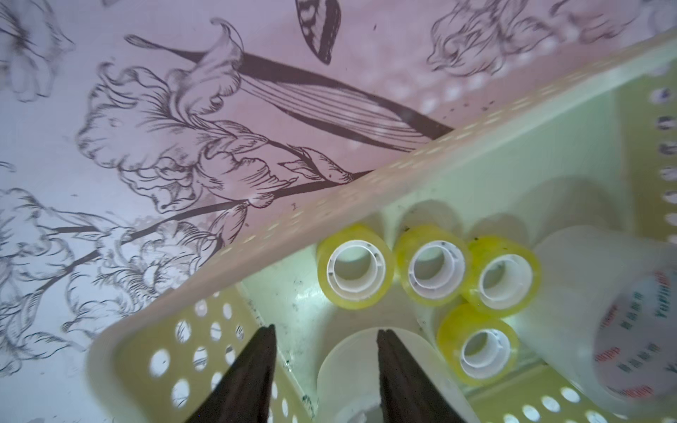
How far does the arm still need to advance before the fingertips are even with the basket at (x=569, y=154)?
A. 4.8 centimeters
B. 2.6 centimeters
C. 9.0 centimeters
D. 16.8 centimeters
C
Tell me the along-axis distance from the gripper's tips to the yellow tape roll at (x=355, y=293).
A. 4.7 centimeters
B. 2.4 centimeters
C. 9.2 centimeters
A
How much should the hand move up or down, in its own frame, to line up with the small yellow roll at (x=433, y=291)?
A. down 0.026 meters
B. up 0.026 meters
A
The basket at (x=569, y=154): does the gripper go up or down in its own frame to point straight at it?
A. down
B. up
B
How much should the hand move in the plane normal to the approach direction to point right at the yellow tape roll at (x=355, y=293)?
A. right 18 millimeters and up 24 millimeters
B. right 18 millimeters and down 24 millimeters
B
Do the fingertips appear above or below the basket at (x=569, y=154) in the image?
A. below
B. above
A
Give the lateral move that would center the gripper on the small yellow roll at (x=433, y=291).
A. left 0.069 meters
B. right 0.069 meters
B
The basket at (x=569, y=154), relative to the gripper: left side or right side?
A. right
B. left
A
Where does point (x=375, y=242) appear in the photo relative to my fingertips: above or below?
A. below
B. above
B
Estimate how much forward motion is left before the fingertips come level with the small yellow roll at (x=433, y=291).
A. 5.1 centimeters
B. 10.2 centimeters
A
